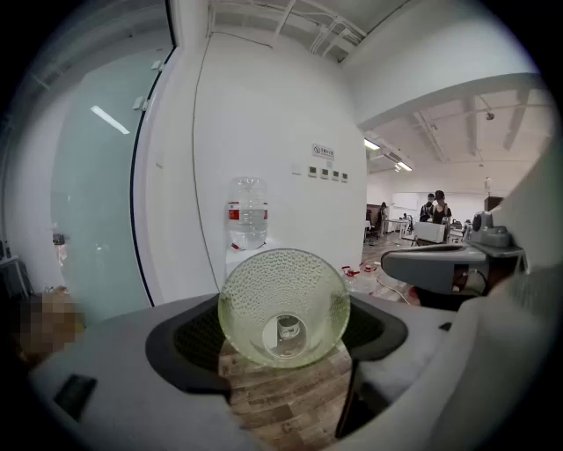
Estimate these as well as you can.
**Question:** please estimate depth for the point at x=267, y=260
(Unit: millimetres)
**Answer:** 99

**Question:** please estimate depth for the cup at pixel x=283, y=304
(Unit: millimetres)
**Answer:** 99

**Question:** please estimate depth for the point at x=362, y=219
(Unit: millimetres)
**Answer:** 1520

**Question:** please estimate depth for the point at x=214, y=267
(Unit: millimetres)
**Answer:** 932

**Question:** please estimate depth for the point at x=387, y=259
(Unit: millimetres)
**Answer:** 125

**Question:** please estimate depth for the point at x=193, y=252
(Unit: millimetres)
**Answer:** 860

**Question:** depth from camera for the point at x=284, y=266
(Unit: millimetres)
**Answer:** 100

